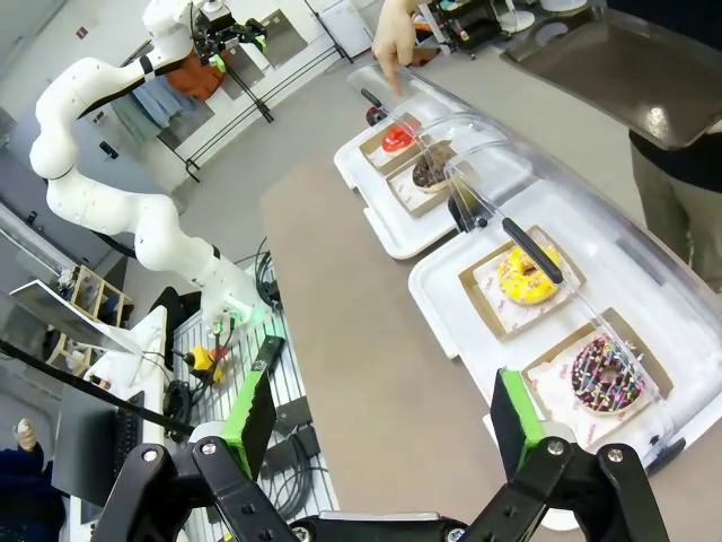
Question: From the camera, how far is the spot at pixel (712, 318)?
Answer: About 36.4 centimetres.

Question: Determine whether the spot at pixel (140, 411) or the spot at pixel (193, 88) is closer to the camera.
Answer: The spot at pixel (140, 411) is nearer.

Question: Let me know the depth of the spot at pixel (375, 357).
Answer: Maybe 63.8 centimetres.

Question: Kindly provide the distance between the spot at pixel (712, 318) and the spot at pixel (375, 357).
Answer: That's roughly 49.6 centimetres.

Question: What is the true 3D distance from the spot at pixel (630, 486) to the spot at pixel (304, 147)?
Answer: I'd say 344.5 centimetres.

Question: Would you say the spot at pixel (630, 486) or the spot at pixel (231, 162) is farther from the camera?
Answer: The spot at pixel (231, 162) is deeper.

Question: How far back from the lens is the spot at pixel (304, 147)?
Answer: That's 327.2 centimetres.

